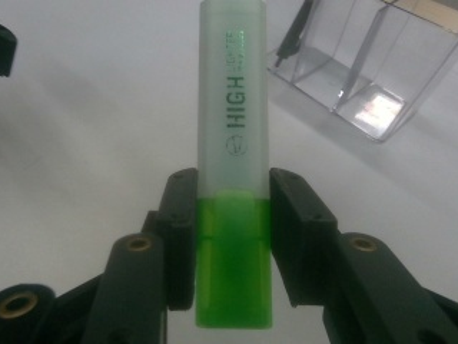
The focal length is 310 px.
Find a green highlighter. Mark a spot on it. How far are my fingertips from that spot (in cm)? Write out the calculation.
Where the fingertips would meet: pixel (230, 190), depth ~ 11.2 cm
Green highlighter: pixel (234, 270), depth ~ 7.7 cm
Ahead = object depth - fingertip depth = 7.7 - 11.2 = -3.5 cm
Right of the fingertips ~ -0.2 cm
Down from the fingertips ~ 1.8 cm
Straight-line distance = sqrt(ahead**2 + right**2 + down**2) = sqrt((-3.5)**2 + (-0.2)**2 + 1.8**2) = 3.9 cm
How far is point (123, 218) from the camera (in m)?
0.19
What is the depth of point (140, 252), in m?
0.06
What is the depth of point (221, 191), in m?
0.08
